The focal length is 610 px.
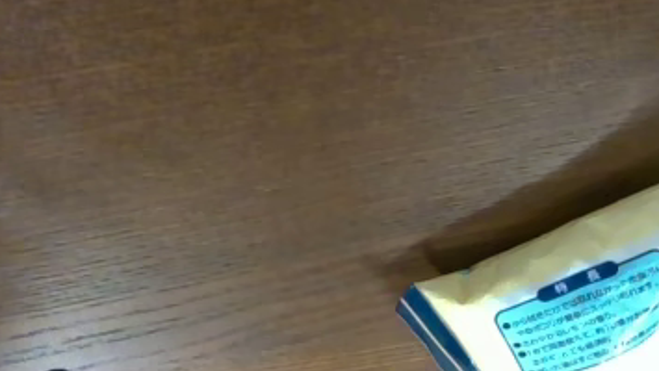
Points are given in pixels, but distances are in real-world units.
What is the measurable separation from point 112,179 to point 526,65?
138mm

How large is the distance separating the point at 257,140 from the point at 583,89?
107 mm

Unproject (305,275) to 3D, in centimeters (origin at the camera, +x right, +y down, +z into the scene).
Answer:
(-0.8, 3.3, 22.1)

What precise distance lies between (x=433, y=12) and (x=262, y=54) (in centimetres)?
5.3

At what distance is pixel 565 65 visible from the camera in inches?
7.31

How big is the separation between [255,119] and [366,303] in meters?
0.08

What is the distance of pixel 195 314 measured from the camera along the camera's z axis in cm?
22.8

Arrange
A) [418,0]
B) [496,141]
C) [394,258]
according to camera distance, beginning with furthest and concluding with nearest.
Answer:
[394,258], [496,141], [418,0]

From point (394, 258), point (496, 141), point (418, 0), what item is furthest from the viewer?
point (394, 258)

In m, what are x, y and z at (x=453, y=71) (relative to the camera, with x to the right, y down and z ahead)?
(0.039, -0.036, 0.186)

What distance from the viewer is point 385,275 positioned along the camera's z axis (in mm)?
221

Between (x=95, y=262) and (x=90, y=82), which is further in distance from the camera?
(x=95, y=262)

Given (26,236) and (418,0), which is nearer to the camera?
(418,0)

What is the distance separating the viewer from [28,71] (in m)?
0.19

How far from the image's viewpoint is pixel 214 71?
0.611 feet

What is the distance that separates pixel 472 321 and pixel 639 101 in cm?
9.3

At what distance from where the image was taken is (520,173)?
20.3 centimetres

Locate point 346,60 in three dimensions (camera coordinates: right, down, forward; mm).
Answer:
(5, -38, 185)

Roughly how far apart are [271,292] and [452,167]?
80 mm

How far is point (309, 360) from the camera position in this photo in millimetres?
239

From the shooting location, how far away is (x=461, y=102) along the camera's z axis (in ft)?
0.63

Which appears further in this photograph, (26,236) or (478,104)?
(26,236)

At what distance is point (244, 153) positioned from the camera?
0.20 m
